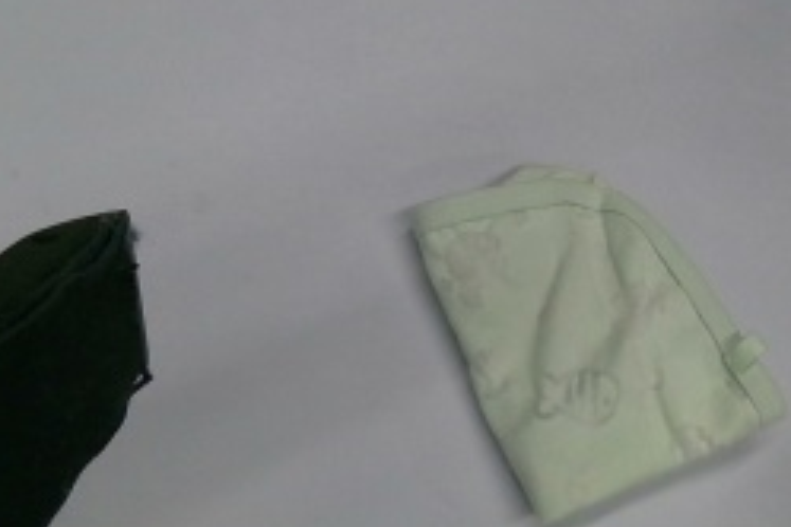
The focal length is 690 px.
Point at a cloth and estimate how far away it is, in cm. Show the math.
Location: (589, 334)
Endpoints: (519, 169), (666, 475)
Size in the image = sqrt((666 - 519)**2 + (475 - 169)**2) = 339 px
Actual size ~ 13.0 cm
Depth = focal length * actual size / size in the image = 690 * 13.0 / 339 = 26.5 cm
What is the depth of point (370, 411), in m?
0.239
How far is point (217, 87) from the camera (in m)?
0.279
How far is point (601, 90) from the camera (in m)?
0.345
